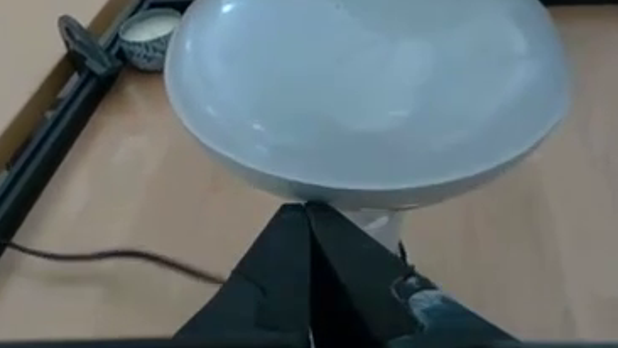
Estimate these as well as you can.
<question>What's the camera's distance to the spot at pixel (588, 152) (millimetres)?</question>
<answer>367</answer>
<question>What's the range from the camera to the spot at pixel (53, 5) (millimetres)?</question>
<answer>583</answer>
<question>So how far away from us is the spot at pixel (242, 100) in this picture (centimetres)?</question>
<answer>12.7</answer>
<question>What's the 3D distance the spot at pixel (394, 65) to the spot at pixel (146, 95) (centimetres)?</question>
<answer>36.1</answer>
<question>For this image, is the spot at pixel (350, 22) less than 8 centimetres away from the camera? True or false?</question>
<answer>False.</answer>
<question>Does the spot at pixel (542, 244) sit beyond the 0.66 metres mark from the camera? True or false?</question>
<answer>False.</answer>
